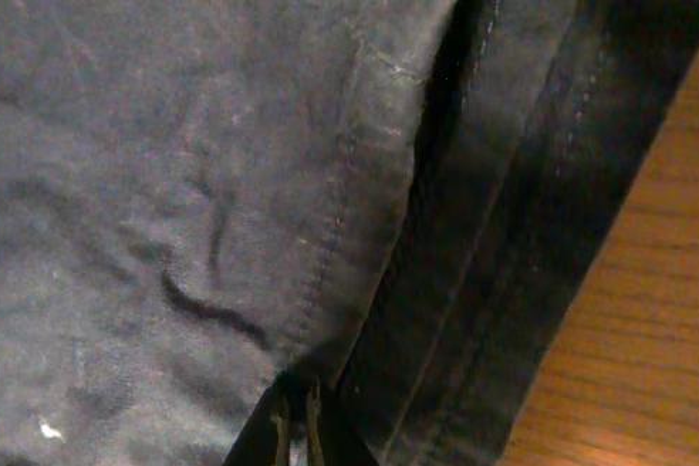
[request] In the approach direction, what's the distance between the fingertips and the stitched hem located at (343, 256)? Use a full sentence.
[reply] For the fingertips to be even with the stitched hem located at (343, 256), the arm must advance 0.014 m.
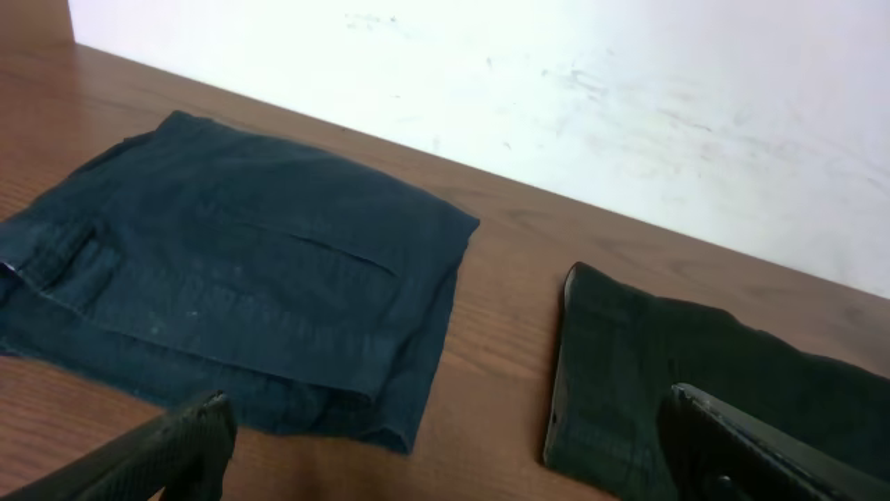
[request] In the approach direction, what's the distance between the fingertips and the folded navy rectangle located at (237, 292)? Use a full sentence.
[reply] For the fingertips to be even with the folded navy rectangle located at (237, 292), the arm must advance 0.152 m.
